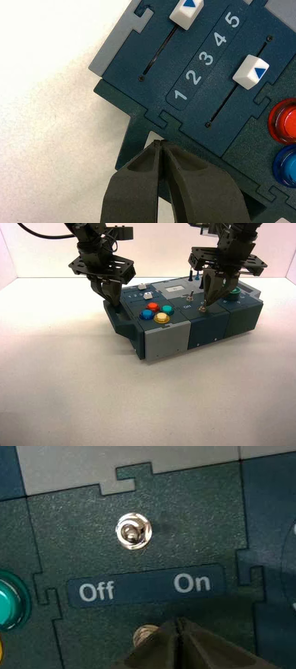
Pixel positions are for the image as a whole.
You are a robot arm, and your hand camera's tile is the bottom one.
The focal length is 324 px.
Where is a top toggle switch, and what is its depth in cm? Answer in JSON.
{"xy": [132, 531], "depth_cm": 14.7}
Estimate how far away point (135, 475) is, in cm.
14.2
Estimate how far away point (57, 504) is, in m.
0.151
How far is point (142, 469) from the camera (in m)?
0.141
